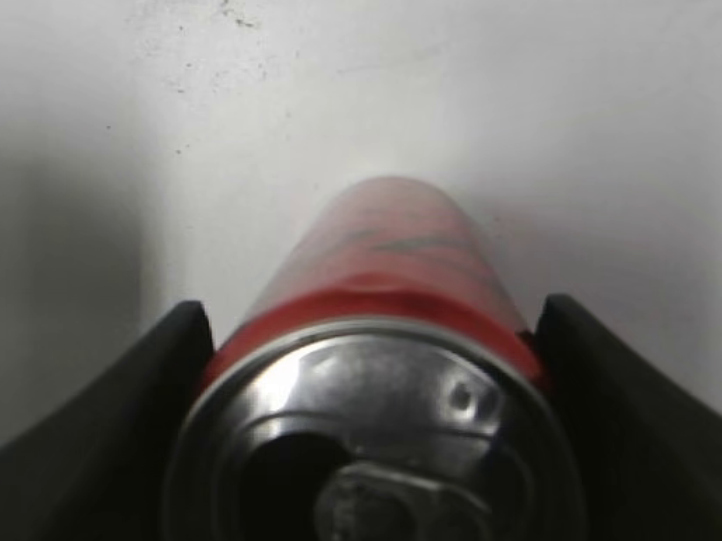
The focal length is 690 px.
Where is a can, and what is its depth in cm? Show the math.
Location: (372, 433)
Opposite edges: (205, 376), (544, 376)
Span in pixels = 544 - 205 = 339 px
Actual span ≈ 4.4 cm
Distance from the camera = focal length × actual span / span in pixels = 690 × 4.4 / 339 = 9.0 cm
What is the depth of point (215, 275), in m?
0.223
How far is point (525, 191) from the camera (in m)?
0.217
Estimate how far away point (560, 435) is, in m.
0.088
